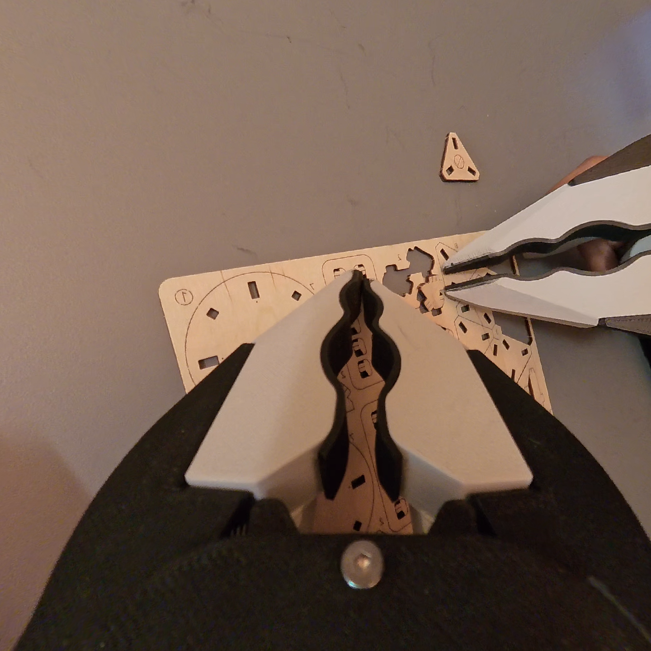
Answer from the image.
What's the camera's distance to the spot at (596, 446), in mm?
227

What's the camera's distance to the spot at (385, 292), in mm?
120

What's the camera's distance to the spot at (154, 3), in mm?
130

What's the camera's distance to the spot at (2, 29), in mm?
112

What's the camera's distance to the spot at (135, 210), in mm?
123

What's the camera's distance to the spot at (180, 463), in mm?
72

